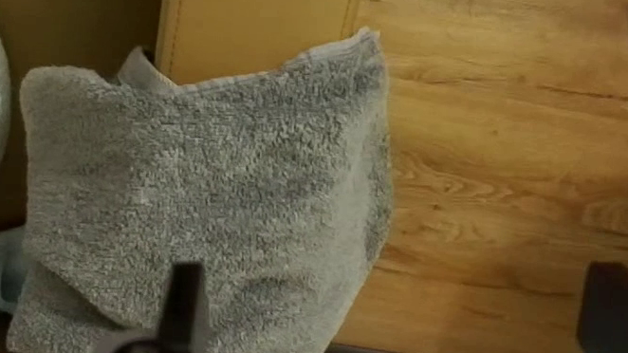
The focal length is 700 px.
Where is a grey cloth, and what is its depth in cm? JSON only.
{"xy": [223, 173], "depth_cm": 36.0}
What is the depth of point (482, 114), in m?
1.094
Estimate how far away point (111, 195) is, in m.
0.365
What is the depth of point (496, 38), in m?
1.058
